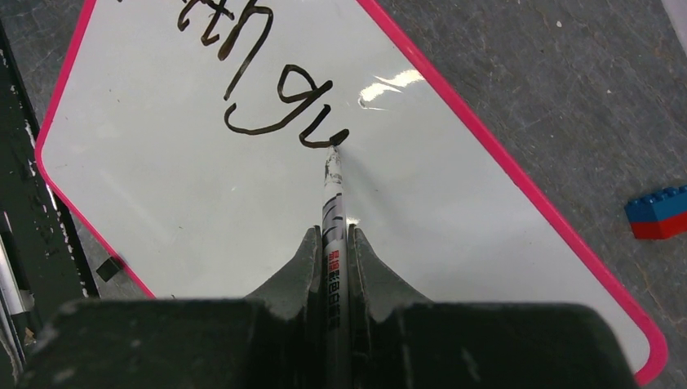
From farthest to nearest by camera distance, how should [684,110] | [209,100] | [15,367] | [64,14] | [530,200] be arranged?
[684,110], [64,14], [15,367], [209,100], [530,200]

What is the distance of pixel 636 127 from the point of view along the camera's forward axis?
0.413 metres

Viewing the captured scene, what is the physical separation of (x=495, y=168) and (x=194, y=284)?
216 mm

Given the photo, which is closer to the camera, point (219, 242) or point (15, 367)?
point (219, 242)

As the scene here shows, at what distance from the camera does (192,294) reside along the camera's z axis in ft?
0.855

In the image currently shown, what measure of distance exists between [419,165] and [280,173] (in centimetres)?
7.6

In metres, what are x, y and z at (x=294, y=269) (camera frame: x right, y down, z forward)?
(-0.013, 0.021, 0.098)

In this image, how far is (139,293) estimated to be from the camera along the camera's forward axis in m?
0.312

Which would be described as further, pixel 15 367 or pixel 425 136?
pixel 15 367

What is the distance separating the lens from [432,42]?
38.4 centimetres

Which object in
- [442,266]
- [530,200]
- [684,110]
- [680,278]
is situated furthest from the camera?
[684,110]

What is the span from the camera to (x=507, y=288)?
6.81 inches

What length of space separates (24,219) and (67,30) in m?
0.178

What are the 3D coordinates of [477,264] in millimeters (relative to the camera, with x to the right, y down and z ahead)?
(66, 34, 173)

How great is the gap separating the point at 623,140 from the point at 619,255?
0.133 metres

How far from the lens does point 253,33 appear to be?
176 mm

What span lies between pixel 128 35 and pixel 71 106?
8.2 centimetres

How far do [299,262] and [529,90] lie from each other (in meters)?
0.393

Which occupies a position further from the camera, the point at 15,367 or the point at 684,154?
the point at 684,154

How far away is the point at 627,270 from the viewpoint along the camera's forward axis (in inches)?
15.37

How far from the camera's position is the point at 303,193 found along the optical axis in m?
0.192

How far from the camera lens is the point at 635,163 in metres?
0.407

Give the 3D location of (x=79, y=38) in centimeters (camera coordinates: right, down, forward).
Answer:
(-16.6, -9.8, 22.0)
